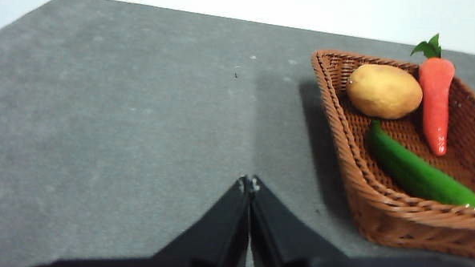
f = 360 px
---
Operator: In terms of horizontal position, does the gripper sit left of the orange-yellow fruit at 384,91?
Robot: Yes
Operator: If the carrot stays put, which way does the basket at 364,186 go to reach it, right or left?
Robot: Right
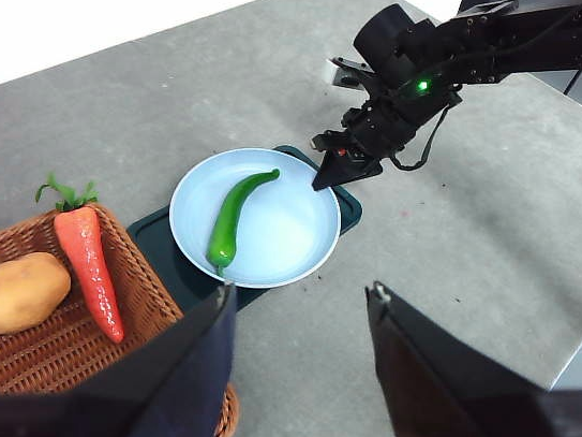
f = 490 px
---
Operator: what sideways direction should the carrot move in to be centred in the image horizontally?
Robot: Right
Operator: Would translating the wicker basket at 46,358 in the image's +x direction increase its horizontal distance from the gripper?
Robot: No
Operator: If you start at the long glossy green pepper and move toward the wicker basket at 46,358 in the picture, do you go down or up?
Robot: Down
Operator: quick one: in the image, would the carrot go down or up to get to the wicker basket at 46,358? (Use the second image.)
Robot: Down
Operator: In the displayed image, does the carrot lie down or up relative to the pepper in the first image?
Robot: Up
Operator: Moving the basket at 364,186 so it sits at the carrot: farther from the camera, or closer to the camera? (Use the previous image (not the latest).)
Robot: Farther
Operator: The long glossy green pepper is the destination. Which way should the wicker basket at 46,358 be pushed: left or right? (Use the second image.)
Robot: Right
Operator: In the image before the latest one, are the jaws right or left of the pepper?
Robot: Left
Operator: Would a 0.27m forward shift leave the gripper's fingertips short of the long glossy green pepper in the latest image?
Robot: Yes
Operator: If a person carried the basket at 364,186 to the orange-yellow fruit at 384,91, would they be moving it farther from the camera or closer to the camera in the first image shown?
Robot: Farther
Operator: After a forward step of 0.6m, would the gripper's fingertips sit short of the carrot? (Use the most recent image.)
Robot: No
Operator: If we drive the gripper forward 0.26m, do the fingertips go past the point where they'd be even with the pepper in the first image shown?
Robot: Yes
